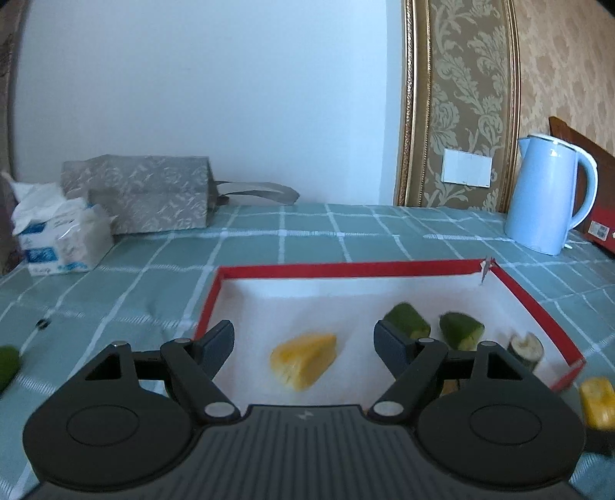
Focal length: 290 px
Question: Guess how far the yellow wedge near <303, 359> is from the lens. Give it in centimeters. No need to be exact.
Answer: Depth: 18 cm.

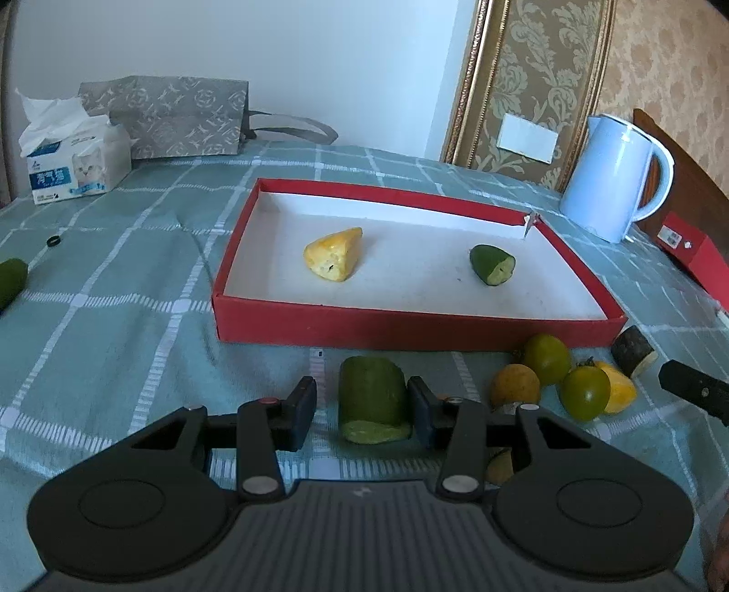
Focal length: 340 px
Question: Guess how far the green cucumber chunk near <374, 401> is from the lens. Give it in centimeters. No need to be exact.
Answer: Depth: 13 cm.

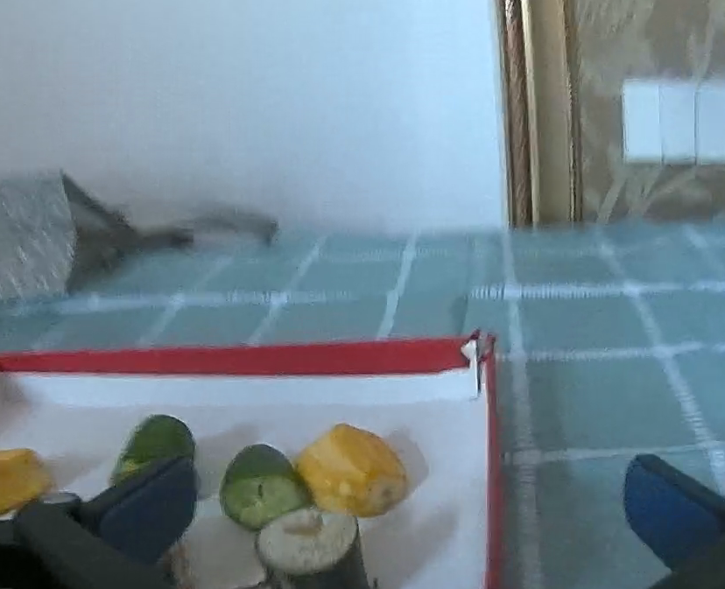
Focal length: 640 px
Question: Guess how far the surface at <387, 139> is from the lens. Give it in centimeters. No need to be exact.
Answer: Depth: 78 cm.

